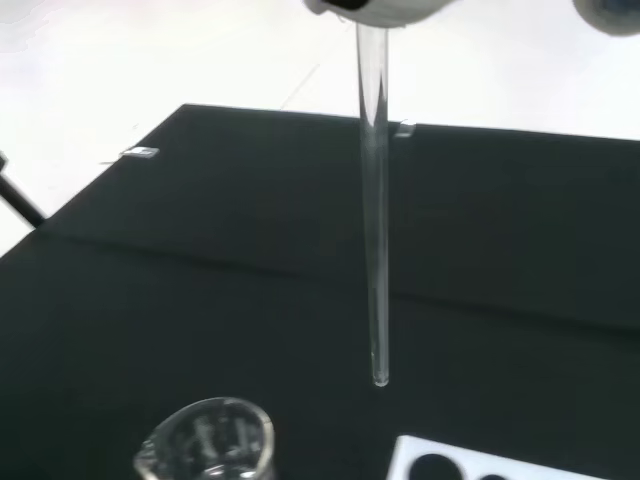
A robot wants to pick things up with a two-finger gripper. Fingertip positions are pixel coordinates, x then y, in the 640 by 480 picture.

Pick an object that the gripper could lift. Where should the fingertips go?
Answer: [[340, 310], [413, 296]]

